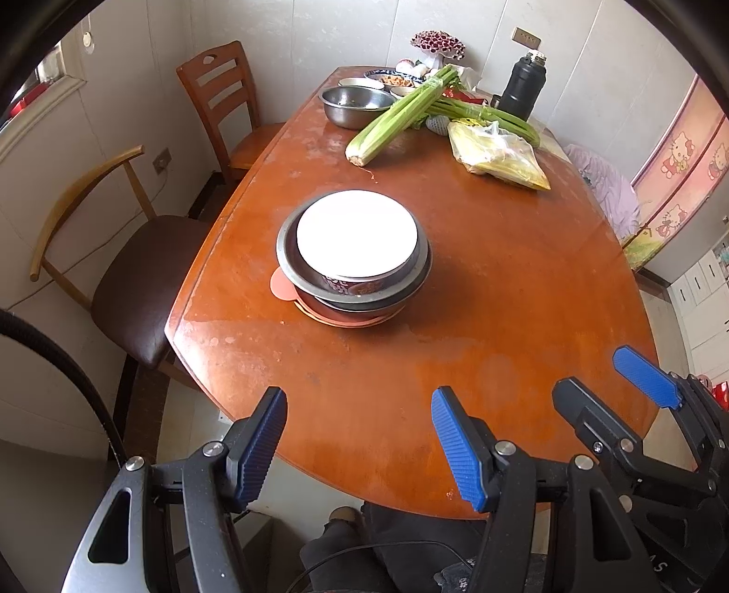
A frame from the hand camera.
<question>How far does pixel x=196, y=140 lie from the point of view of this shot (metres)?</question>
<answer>Approx. 1.061 metres.</answer>
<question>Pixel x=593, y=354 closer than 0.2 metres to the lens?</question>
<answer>Nope.</answer>
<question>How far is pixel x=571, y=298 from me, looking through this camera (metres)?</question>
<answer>Approx. 0.370 metres.</answer>
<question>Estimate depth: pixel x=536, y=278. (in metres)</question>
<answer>Approx. 0.377 metres.</answer>
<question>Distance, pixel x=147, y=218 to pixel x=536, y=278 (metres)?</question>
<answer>Approx. 1.182 metres.</answer>
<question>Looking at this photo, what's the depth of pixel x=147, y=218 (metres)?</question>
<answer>Approx. 0.814 metres.</answer>
